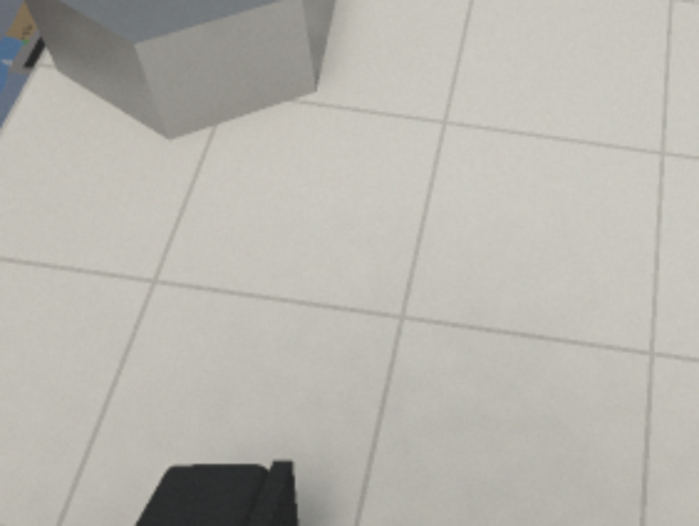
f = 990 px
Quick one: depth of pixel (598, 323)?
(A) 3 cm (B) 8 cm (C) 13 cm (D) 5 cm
(C)

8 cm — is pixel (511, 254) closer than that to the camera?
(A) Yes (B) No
(B)

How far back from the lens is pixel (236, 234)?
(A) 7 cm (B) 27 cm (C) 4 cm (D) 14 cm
(D)

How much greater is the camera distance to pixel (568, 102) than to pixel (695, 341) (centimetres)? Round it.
2 cm

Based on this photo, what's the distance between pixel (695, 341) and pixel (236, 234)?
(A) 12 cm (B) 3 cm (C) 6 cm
(C)

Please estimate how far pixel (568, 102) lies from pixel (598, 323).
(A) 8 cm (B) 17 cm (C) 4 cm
(C)

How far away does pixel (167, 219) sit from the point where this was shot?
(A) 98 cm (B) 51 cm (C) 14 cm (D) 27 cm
(C)

